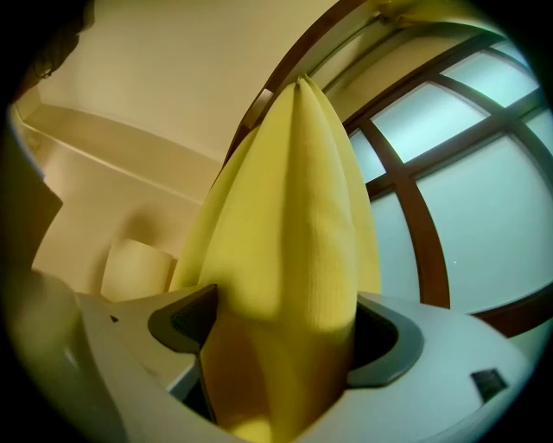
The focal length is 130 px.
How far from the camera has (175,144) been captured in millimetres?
1192

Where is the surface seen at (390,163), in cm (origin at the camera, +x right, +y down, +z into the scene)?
(21.8, -11.2, 18.9)

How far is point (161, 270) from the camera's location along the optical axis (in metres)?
0.621

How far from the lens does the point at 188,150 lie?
128.5cm

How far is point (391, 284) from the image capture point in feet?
0.461

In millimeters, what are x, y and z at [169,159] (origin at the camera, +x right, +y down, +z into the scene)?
(-1184, -695, 1109)

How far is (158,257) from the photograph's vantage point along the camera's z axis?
24.00 inches

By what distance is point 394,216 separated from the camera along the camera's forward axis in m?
0.168

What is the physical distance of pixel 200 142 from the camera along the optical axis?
129.8 centimetres

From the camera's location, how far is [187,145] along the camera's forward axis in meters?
1.266

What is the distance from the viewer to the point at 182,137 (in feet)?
3.971
